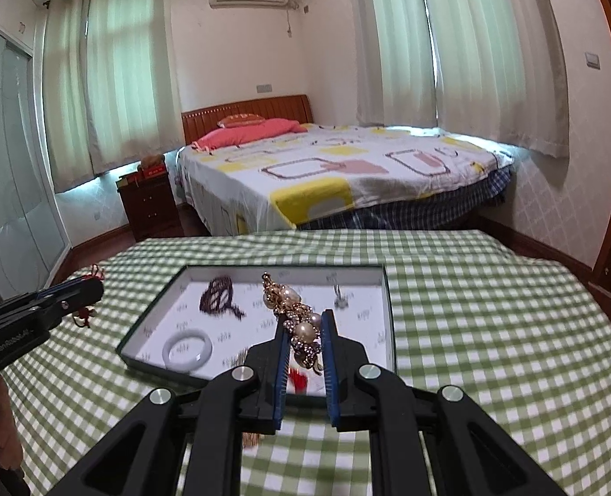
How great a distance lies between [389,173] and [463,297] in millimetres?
551

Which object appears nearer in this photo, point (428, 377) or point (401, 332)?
point (428, 377)

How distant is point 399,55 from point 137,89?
2.18 meters

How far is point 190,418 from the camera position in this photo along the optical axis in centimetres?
6.0

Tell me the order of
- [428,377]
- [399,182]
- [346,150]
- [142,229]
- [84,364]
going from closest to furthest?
1. [428,377]
2. [84,364]
3. [399,182]
4. [346,150]
5. [142,229]

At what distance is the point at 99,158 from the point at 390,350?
255.6 centimetres

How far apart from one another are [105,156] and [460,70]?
9.025 feet

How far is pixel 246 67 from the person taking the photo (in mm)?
2281

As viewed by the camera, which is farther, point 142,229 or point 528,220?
point 142,229

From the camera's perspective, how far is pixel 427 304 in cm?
34.1

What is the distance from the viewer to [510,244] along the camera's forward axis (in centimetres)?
133.3

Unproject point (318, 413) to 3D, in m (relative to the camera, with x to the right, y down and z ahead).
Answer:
(0.013, 0.160, 0.226)

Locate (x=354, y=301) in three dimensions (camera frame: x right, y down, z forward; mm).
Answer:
(68, 74, 365)

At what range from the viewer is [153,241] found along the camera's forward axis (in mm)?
695

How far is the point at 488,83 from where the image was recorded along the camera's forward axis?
1033 mm

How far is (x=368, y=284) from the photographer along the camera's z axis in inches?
15.33

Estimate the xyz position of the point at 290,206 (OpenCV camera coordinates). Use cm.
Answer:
(-3.4, -9.6, 62.6)

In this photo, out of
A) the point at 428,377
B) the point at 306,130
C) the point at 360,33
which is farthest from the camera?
the point at 306,130

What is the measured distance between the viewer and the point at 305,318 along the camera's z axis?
124mm

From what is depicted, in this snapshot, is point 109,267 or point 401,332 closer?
point 401,332

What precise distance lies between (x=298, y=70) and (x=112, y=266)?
2.90m

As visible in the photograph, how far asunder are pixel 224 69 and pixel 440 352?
287.3 cm

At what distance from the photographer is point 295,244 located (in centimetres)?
56.2
